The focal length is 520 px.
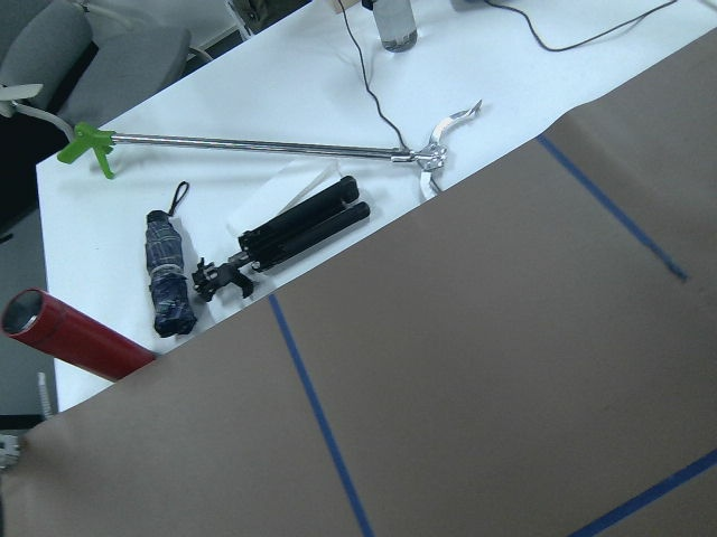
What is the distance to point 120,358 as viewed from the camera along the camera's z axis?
0.70m

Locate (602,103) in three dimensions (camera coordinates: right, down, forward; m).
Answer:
(0.308, -0.214, 0.660)

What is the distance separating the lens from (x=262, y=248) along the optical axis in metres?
0.78

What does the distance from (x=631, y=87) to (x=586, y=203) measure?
0.595ft

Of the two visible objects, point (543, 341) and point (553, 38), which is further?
point (553, 38)

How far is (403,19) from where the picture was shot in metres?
0.93

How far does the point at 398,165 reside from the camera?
0.83m

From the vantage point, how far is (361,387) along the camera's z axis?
1.897 ft

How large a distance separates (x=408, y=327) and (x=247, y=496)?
0.25 m

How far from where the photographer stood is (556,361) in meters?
0.53

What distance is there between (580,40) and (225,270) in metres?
0.68

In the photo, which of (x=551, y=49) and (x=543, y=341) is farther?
(x=551, y=49)

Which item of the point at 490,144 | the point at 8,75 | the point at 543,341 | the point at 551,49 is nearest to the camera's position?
the point at 543,341

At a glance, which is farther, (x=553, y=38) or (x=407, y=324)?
(x=553, y=38)

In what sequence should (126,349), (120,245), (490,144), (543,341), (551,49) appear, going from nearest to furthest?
1. (543,341)
2. (126,349)
3. (490,144)
4. (551,49)
5. (120,245)

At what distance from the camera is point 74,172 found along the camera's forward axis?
1051mm

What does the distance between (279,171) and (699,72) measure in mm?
614

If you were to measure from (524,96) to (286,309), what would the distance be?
1.672ft

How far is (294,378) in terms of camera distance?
60.5 cm

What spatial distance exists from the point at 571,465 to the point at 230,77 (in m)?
0.93

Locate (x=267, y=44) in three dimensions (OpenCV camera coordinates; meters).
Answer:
(-0.189, -0.470, 1.074)

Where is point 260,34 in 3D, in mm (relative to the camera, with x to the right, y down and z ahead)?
(-207, -500, 1095)

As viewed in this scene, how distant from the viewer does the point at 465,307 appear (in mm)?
588
